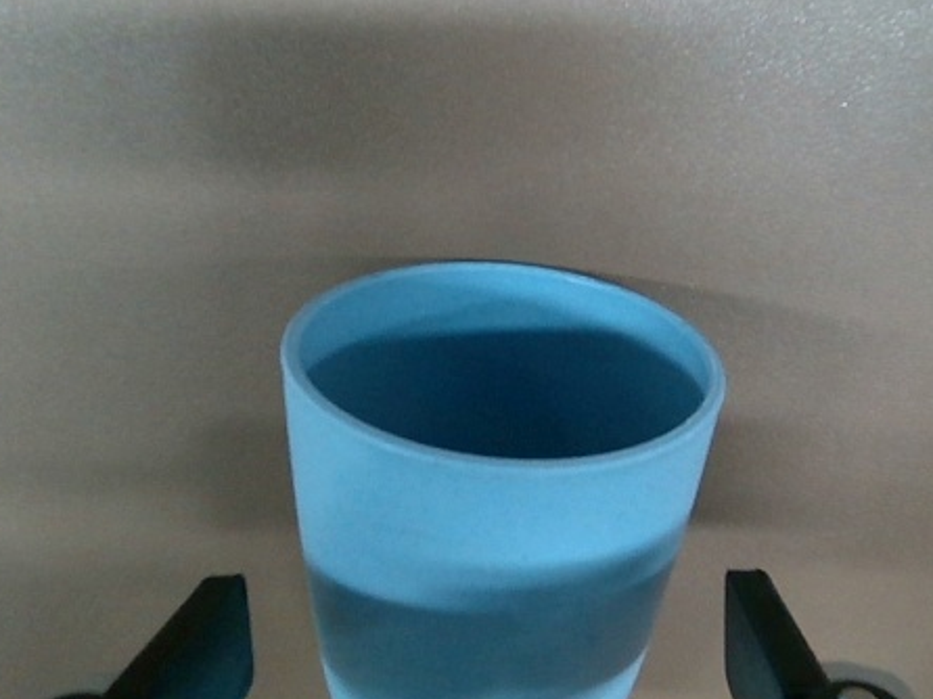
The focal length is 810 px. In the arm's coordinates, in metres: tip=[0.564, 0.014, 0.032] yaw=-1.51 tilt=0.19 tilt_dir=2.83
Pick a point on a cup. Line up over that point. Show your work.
Cup: pixel (503, 419)
Spot straight below the gripper: (489, 591)
Error right in the picture ~ 0.000 m
Error up in the picture ~ 0.023 m
Picture right, in the arm's axes = (cos(yaw), sin(yaw)) = (cos(-1.51), sin(-1.51)) = (0.061, -0.998)
Picture up, in the arm's axes = (-sin(yaw), cos(yaw)) = (0.998, 0.061)
Move = error right * picture right + error up * picture up = 0.000 * (0.061, -0.998) + 0.023 * (0.998, 0.061) = (0.023, 0.001) m
Target = tip + move = (0.564, 0.014) + (0.023, 0.001) = (0.587, 0.015) m
Distance to move = sqrt(0.023**2 + 0.001**2) = 0.023 m
Already lined up (within 0.02 m)? 0.023 >= 0.02, so no
